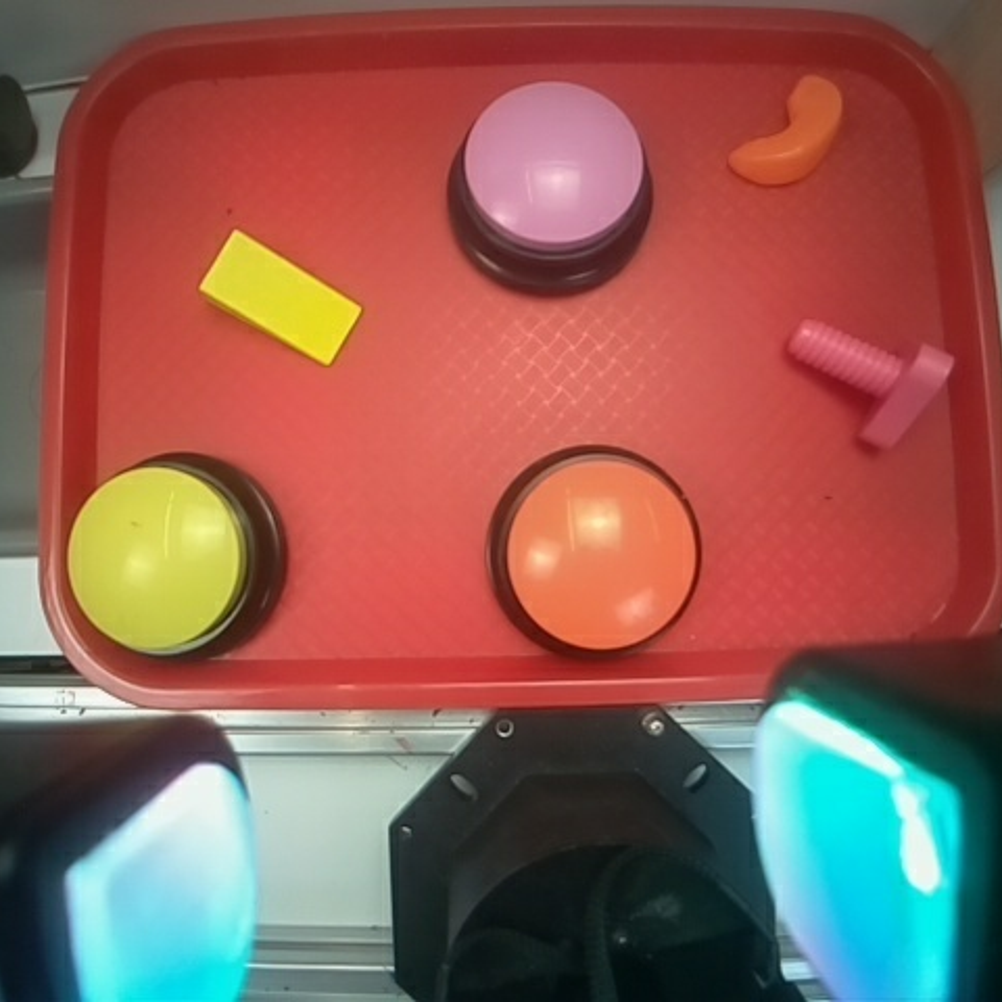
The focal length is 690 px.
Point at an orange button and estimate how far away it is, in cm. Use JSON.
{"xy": [602, 554], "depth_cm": 26.2}
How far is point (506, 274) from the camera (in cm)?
29.7
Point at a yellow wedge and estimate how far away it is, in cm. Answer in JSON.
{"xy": [276, 295], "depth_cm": 29.3}
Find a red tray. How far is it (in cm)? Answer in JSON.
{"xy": [510, 662], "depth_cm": 29.1}
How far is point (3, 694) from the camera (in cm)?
30.5
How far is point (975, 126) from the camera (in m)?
0.306
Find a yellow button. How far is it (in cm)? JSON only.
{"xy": [163, 558], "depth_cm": 25.6}
